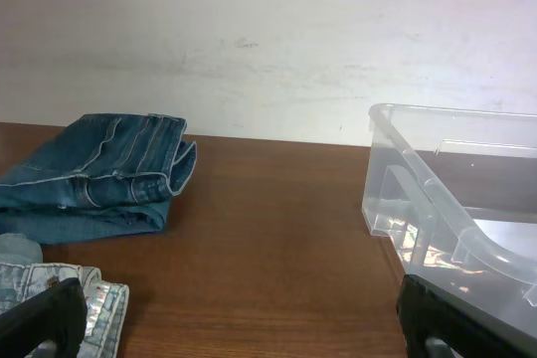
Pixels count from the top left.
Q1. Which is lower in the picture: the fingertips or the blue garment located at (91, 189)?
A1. The fingertips are lower in the picture.

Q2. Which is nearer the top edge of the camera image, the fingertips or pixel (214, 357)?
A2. The fingertips are closer to the top edge than pixel (214, 357).

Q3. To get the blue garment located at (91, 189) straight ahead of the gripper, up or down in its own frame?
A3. To aim directly at the blue garment located at (91, 189), the end effector must shift, in its own frame, down.

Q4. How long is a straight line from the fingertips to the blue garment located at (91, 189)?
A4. About 30.1 centimeters from the blue garment located at (91, 189).

